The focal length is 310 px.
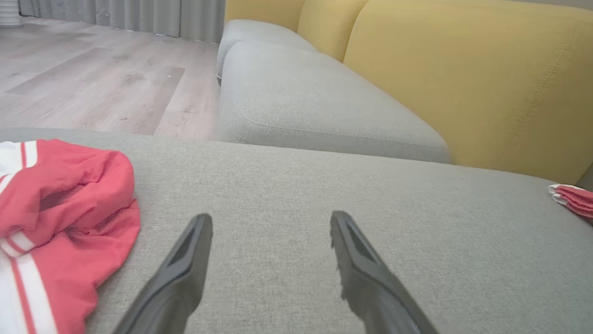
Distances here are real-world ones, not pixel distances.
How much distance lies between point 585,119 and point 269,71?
79.0cm

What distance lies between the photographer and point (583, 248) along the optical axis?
376 mm

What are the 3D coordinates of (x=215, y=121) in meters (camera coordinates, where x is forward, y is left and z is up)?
(1.489, 0.394, 0.221)

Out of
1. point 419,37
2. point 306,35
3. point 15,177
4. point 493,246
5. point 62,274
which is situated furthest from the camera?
point 306,35

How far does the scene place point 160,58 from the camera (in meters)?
2.370

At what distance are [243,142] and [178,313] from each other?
606 millimetres

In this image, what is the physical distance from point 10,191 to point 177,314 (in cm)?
22.1

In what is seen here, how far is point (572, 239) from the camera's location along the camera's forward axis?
1.272 ft

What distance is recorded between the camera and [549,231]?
15.42 inches

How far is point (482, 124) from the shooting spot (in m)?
0.774

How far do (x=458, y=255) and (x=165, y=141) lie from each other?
37.7 cm

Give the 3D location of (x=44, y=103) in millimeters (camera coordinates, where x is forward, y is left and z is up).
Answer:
(1272, 1119, 288)

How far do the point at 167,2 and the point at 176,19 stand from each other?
176 mm

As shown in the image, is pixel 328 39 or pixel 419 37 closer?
pixel 419 37

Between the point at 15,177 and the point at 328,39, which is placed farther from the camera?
the point at 328,39

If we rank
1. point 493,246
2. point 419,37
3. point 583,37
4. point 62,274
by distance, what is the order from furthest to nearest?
point 419,37, point 583,37, point 493,246, point 62,274

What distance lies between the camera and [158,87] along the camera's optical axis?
5.733ft

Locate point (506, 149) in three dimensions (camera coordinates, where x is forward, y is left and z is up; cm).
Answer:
(73.5, -47.8, 3.9)

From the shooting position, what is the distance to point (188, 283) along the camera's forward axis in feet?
0.245

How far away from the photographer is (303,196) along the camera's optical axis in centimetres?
33.9

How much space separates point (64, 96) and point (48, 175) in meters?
1.528

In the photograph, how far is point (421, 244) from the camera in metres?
0.304

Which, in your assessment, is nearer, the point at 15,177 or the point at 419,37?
the point at 15,177
